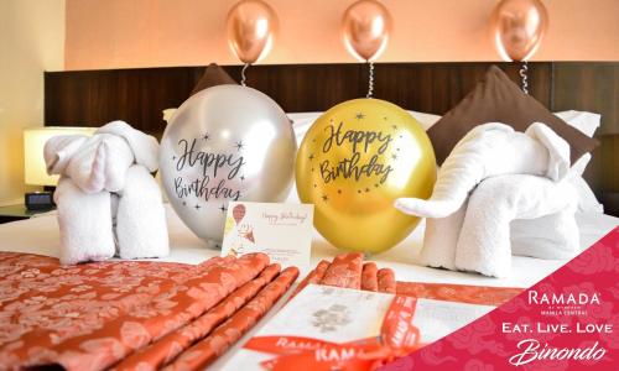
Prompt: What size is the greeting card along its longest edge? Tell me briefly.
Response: 0.17 m or so.

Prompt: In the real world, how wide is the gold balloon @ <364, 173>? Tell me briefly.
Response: Around 0.27 m across.

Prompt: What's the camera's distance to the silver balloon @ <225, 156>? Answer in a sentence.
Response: The depth is 1.52 m.

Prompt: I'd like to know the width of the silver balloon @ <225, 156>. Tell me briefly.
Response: 0.29 m

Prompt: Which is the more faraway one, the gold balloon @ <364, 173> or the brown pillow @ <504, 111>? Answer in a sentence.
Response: The brown pillow lies farther out.

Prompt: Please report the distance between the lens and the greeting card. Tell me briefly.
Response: 1.46 m or so.

